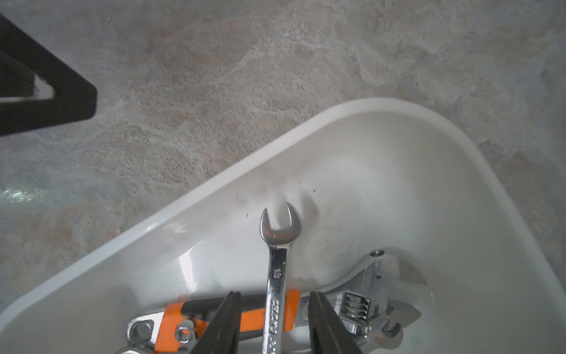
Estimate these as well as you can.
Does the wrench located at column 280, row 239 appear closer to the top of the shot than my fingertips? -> Yes.
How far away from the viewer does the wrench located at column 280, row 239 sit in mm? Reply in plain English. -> The wrench located at column 280, row 239 sits 137 millimeters from the camera.
